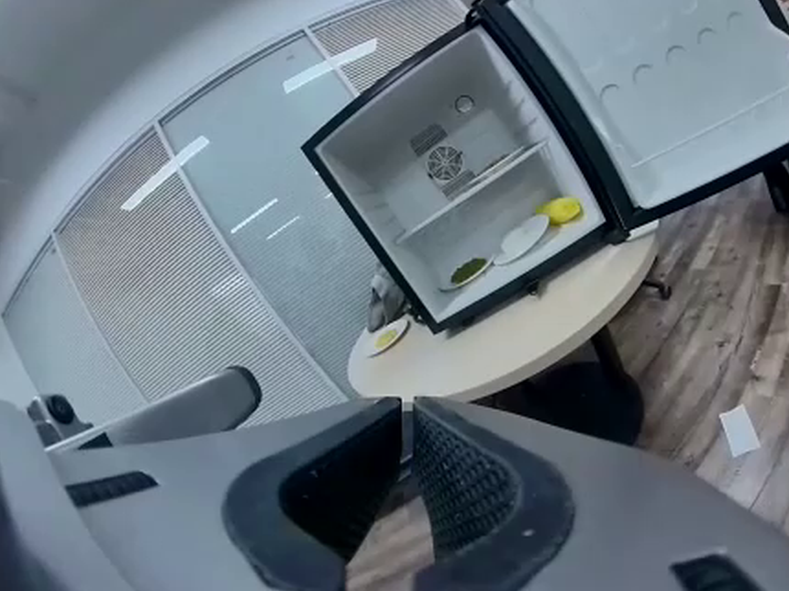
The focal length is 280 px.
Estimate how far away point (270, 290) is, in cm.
147.9
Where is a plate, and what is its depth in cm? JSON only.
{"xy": [523, 237], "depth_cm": 56.0}
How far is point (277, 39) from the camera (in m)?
1.42
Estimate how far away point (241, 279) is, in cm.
144.7
